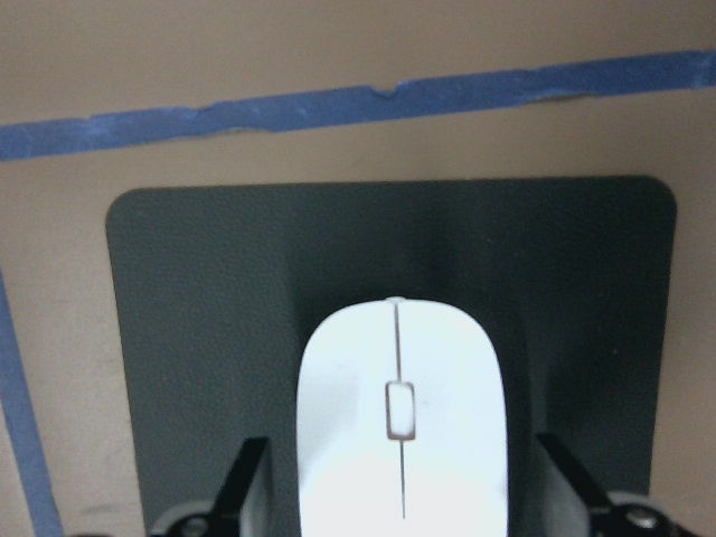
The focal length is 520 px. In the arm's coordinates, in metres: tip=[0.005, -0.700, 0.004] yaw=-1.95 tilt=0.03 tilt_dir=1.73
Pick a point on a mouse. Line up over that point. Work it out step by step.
Mouse: at (401, 422)
Where the gripper would land: (398, 455)
Error right in the image ~ 0.000 m
Error up in the image ~ 0.018 m
Image right, in the arm's axes = (cos(yaw), sin(yaw)) = (cos(-1.95), sin(-1.95)) = (-0.370, -0.929)
Image up, in the arm's axes = (-sin(yaw), cos(yaw)) = (0.929, -0.370)
Move = error right * image right + error up * image up = 0.000 * (-0.370, -0.929) + 0.018 * (0.929, -0.370) = (0.017, -0.007) m
Goal = tip + move = (0.005, -0.700) + (0.017, -0.007) = (0.022, -0.707) m
Length of the move = sqrt(0.017**2 + (-0.007)**2) = 0.018 m
Lined up already (within 0.02 m)? 0.018 < 0.02, so yes
